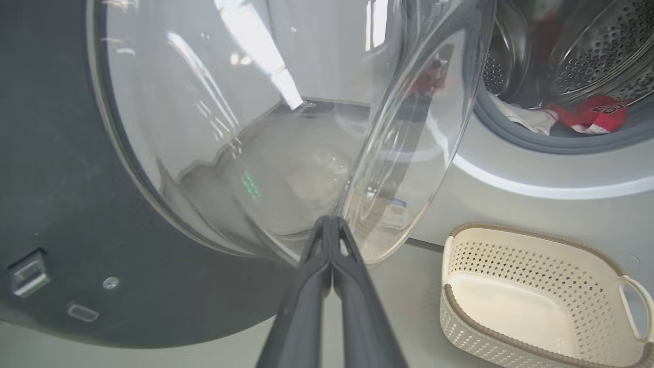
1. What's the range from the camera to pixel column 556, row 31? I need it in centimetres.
That's 49.9 cm.
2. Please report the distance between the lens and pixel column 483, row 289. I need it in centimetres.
About 50.2 cm.
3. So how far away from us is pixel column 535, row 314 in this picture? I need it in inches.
17.9 in.
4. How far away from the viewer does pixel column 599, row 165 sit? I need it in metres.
About 0.348 m from the camera.
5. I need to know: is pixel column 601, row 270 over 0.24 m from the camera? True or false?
true
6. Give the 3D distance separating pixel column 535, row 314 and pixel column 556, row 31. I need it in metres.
They're about 0.585 m apart.
